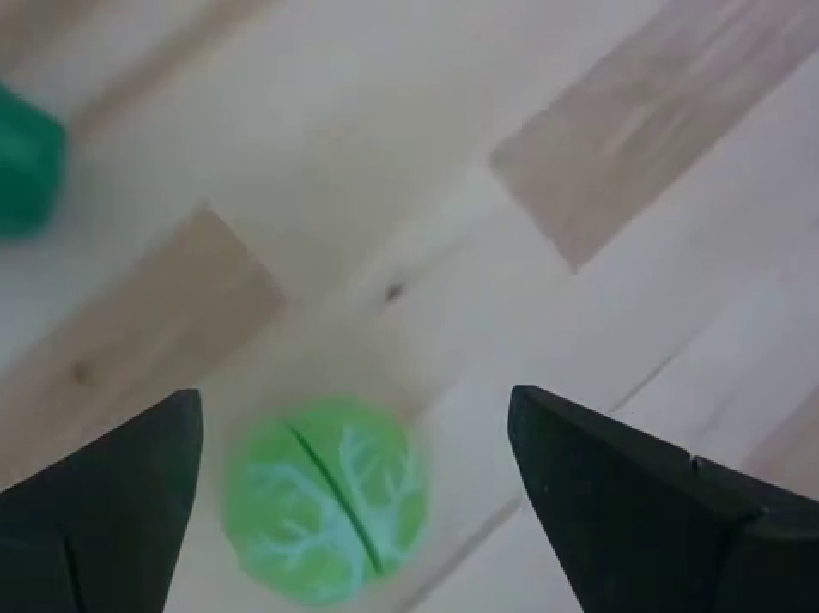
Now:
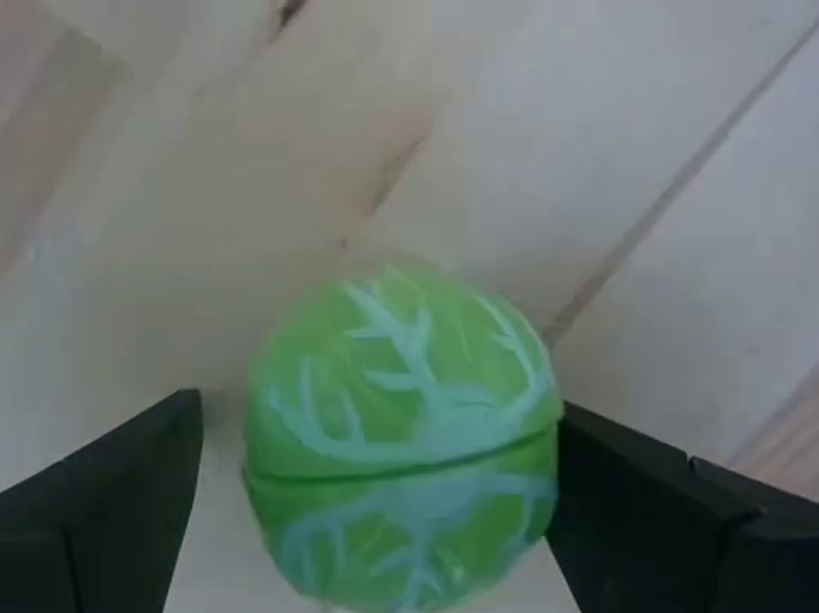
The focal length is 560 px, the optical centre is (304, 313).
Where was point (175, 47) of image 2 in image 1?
[331, 299]
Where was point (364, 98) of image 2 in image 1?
[431, 355]
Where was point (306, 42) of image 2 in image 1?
[406, 316]
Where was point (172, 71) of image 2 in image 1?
[326, 312]
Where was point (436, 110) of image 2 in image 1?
[469, 372]
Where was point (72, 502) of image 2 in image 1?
on the gripper
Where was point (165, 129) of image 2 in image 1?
[312, 344]
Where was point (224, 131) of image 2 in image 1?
[347, 354]
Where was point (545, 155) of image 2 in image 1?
hidden
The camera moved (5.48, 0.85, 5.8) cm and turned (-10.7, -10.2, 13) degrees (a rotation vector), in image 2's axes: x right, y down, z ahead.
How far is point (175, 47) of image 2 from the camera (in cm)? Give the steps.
Same point in image 1: (331, 299)
Lens distortion: small
Without the rotation = (331, 299) rotated by (10.7, 10.2, -13) degrees = (418, 174)
Shift in x = 418 - 175 = 243 px
Pixels from centre = 418 - 304 = 114 px
Depth = (focal length * move right - pixels from centre * move ahead) / shift = (560 * 5.48 - 114 * 5.8) / 243 = (3068.8 - 661.2) / 243 = 2407.6 / 243 = 9.9 cm
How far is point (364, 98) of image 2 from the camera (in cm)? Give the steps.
Same point in image 1: (431, 355)
Lens distortion: small
Without the rotation = (431, 355) rotated by (10.7, 10.2, -13) degrees = (537, 206)
Shift in x = 537 - 364 = 173 px
Pixels from centre = 537 - 304 = 233 px
Depth = (focal length * move right - pixels from centre * move ahead) / shift = (560 * 5.48 - 233 * 5.8) / 173 = (3068.8 - 1351.4) / 173 = 1717.4 / 173 = 9.9 cm
